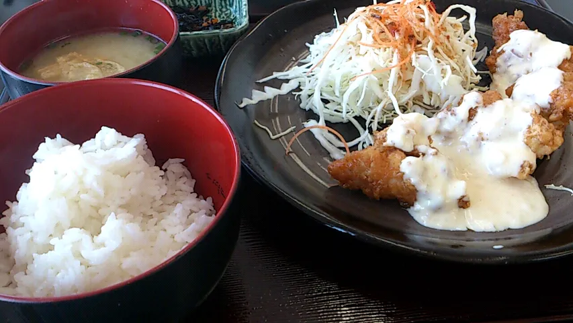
How much does the brown soup broth at (93, 55) measure along its longest side? (in centimetres) Reply in plain English.

The estimate for the length of the brown soup broth at (93, 55) is 8.9 cm.

Jaw opening for the white tartar sauce at (471, 166)? (in centimetres) Reply in plain English.

The span of the white tartar sauce at (471, 166) from edge to edge is 8.3 cm.

How wide does the breaded chicken cutlet at (388, 161) measure? (in centimetres) Reply in plain English.

The breaded chicken cutlet at (388, 161) is approximately 5.3 cm in width.

depth of the breaded chicken cutlet at (388, 161)
(in centimetres) Reply in plain English.

The distance between the lens and the breaded chicken cutlet at (388, 161) is 34.8 cm.

I'm curious how long the breaded chicken cutlet at (388, 161) is. (in centimetres) Reply in plain English.

Along its longest axis, the breaded chicken cutlet at (388, 161) measures 12.7 cm.

